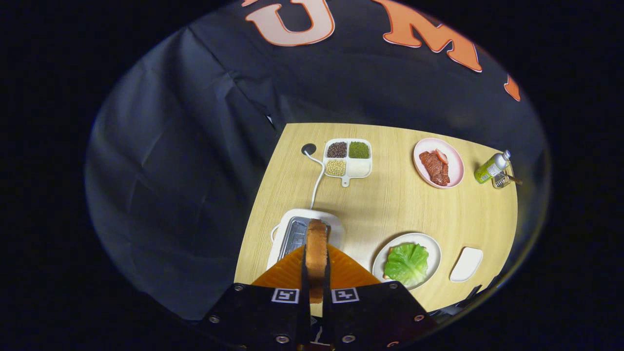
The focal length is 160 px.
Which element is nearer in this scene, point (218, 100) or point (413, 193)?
point (413, 193)

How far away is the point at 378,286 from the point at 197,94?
87.7 centimetres

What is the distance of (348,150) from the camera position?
52.7 centimetres

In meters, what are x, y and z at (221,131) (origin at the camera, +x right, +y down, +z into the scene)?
(-0.490, -0.297, 0.684)

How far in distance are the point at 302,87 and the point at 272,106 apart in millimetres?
235

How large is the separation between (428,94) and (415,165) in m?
0.325

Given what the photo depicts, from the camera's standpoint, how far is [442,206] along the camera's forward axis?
37.2cm

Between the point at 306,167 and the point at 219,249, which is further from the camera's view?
the point at 219,249

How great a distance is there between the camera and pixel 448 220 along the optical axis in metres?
0.346

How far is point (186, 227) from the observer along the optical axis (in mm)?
533

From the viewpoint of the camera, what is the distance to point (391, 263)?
32.6 centimetres

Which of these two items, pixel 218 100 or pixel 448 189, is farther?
pixel 218 100

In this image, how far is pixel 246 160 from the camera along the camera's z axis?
853mm

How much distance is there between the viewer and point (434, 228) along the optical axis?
35.0 cm

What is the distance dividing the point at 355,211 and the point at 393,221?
114 mm

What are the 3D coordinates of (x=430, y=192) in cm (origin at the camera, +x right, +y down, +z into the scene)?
(35.2, 3.9, 40.5)

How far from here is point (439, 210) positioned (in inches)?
14.56

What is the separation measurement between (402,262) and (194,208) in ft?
2.792

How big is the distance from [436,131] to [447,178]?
304 millimetres

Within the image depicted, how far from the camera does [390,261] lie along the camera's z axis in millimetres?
330

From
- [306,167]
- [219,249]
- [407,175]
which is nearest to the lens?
[407,175]

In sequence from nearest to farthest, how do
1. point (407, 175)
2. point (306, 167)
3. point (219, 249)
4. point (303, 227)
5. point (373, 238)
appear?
point (303, 227) → point (373, 238) → point (407, 175) → point (306, 167) → point (219, 249)

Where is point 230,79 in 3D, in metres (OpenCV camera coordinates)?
(-0.425, -0.581, 0.540)
